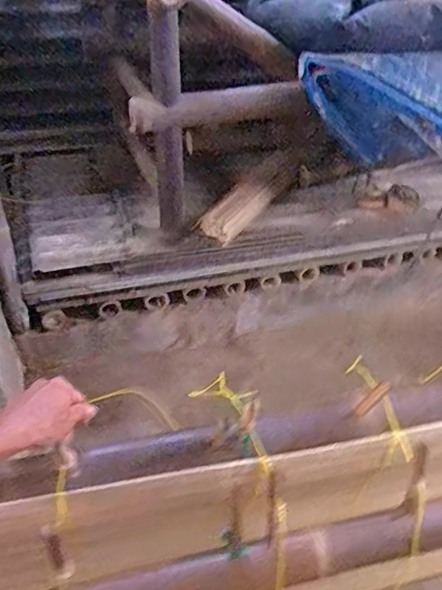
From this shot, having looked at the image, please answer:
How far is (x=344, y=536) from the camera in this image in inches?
18.69

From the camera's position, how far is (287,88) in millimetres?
1429

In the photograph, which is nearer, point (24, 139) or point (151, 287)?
point (151, 287)

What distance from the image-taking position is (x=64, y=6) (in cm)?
165.8

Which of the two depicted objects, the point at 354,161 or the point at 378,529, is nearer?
the point at 378,529

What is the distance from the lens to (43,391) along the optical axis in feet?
1.609

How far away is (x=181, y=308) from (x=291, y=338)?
1.384 feet

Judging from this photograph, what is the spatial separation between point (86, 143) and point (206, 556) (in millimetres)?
1707

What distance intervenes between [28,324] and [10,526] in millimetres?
1095

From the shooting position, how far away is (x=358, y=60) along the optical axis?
1351mm

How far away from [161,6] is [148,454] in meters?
0.926

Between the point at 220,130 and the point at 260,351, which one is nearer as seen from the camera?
the point at 220,130

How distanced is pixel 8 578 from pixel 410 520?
0.426m

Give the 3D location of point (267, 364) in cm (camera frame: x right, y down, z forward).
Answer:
(16.6, 25.3, 181.9)

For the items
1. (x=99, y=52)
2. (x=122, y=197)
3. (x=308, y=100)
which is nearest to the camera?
(x=308, y=100)

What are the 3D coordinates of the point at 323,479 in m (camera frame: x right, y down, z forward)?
(0.111, 0.201, 0.539)

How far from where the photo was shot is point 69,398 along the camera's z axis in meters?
0.515

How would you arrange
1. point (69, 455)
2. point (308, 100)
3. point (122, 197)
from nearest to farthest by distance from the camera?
point (69, 455) < point (308, 100) < point (122, 197)

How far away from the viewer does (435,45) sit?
1343mm

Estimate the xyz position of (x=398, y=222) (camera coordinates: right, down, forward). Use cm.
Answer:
(57.3, -22.9, 169.7)

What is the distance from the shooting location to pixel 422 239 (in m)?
1.709

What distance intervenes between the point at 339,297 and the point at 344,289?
0.036 meters

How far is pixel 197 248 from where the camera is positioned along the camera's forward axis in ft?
4.914
